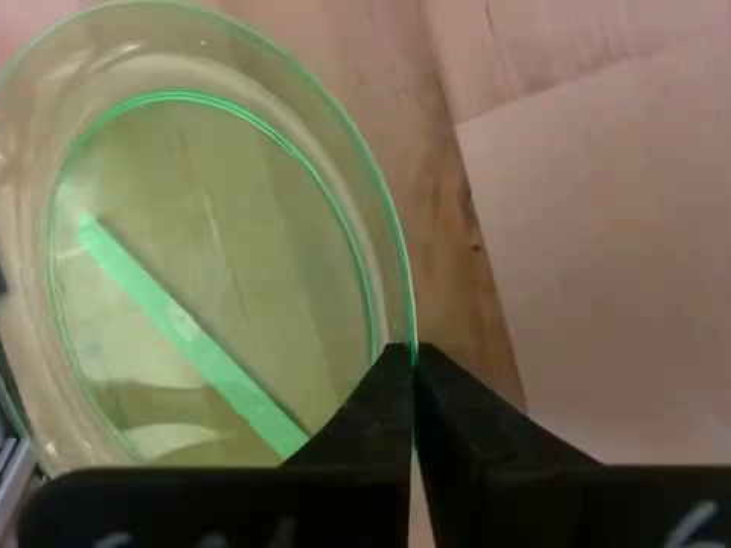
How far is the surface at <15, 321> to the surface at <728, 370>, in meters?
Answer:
Approximately 0.221m.
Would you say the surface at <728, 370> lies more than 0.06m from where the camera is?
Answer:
Yes
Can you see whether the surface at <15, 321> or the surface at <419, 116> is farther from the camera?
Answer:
The surface at <15, 321>, I'd say.
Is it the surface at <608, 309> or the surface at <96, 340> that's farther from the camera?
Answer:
The farther one is the surface at <96, 340>.
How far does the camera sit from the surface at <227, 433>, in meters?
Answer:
It's roughly 0.148m from the lens.
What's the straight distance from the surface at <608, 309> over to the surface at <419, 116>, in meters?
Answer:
0.054m or so.
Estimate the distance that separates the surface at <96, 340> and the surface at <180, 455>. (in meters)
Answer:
About 0.049m.
